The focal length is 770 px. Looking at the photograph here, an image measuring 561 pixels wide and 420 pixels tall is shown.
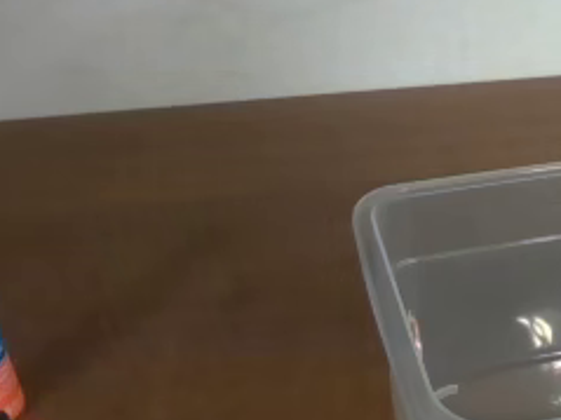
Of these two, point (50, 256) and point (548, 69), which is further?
point (548, 69)

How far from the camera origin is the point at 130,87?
0.640 meters

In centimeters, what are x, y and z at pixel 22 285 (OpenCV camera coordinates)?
(-13.9, 4.1, 44.9)

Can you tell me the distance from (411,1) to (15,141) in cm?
32.5

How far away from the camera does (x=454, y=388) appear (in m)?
0.336

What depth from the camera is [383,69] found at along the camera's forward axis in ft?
2.053

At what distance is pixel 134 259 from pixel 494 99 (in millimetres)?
310

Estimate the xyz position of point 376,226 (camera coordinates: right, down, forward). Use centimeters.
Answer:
(3.5, 0.6, 27.4)

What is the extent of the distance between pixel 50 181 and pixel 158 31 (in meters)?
0.149

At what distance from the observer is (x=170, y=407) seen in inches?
13.84

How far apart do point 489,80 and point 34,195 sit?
1.194 ft

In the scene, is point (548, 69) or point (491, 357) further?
point (548, 69)

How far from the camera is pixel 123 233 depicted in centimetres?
48.3

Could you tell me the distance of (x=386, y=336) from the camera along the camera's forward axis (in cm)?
22.8

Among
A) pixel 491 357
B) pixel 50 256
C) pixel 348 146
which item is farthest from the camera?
pixel 348 146

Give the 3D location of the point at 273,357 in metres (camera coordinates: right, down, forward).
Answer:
(-0.002, 0.070, 0.369)

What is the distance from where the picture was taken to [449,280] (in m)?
0.312

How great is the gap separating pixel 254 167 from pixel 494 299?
25.1 centimetres

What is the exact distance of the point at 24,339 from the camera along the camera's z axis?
0.407 metres

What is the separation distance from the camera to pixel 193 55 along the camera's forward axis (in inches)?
24.54

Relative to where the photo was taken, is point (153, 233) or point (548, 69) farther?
point (548, 69)

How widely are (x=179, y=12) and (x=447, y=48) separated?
0.215 metres

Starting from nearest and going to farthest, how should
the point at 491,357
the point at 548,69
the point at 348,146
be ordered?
the point at 491,357
the point at 348,146
the point at 548,69
